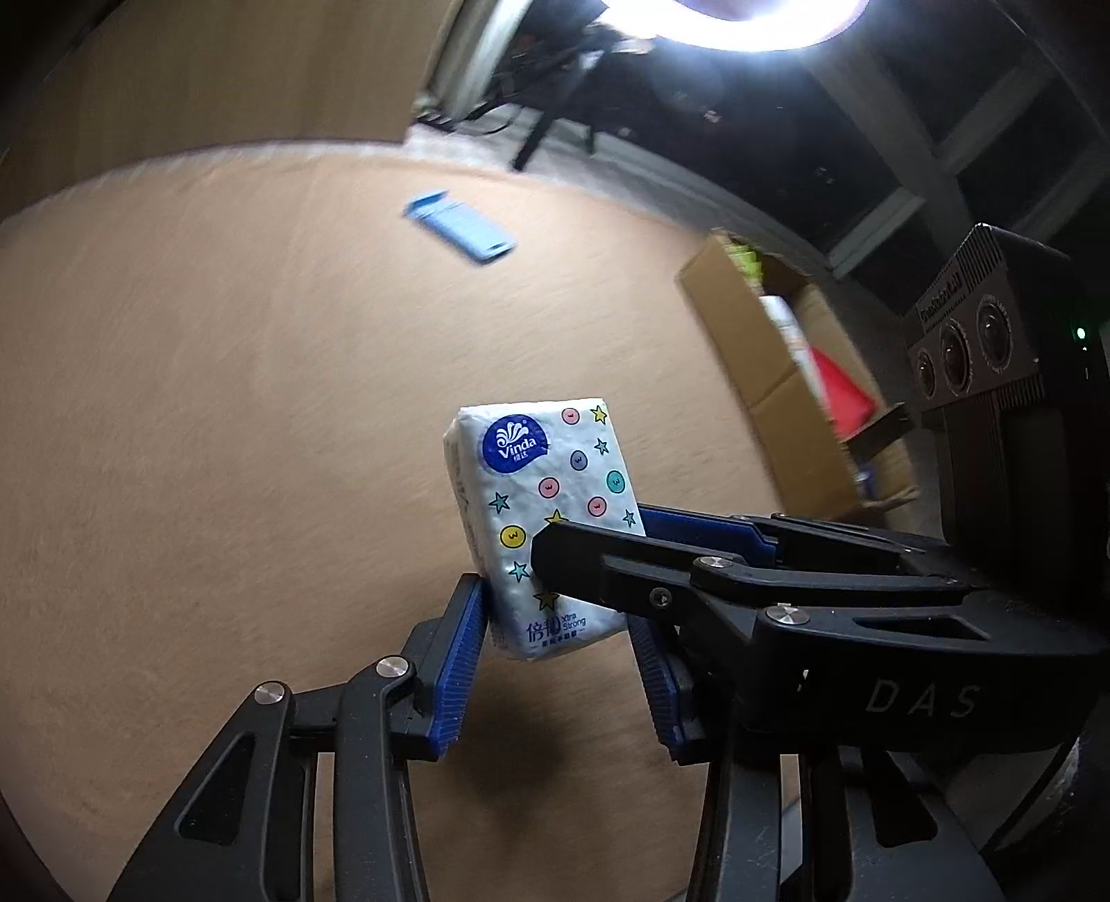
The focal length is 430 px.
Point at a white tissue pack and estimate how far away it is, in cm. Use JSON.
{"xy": [526, 467], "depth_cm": 12.1}
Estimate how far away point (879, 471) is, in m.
0.32
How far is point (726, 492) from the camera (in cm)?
25.4
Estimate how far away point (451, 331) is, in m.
0.22
